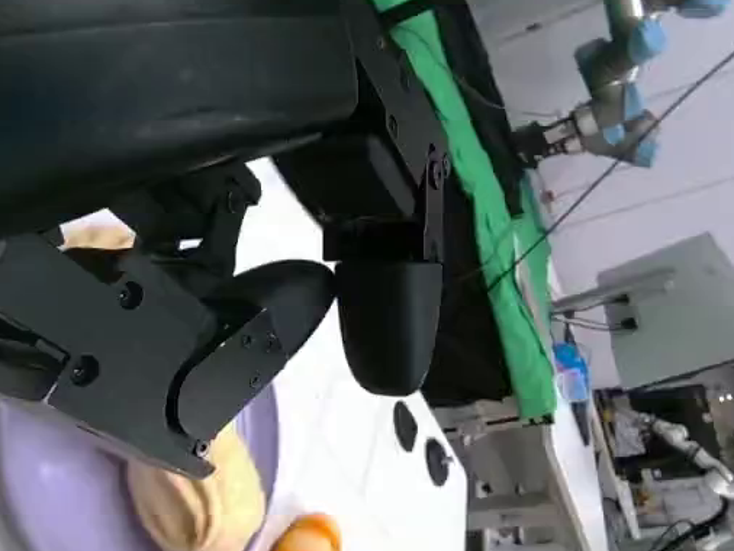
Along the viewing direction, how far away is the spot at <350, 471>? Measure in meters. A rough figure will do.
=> 0.52 m
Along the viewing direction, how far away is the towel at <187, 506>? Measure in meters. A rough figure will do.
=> 0.28 m
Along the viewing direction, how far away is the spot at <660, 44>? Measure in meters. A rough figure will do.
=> 1.11 m
